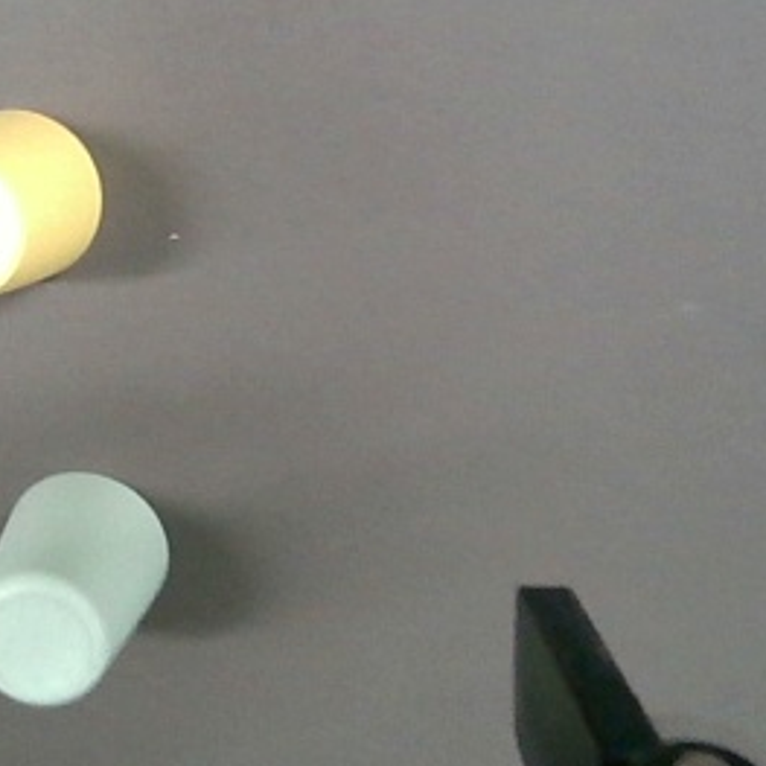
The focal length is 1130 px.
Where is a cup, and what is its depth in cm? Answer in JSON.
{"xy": [77, 563], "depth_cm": 44.7}
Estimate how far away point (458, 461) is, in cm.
49.9
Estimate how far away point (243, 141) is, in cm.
48.1
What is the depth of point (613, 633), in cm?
50.7
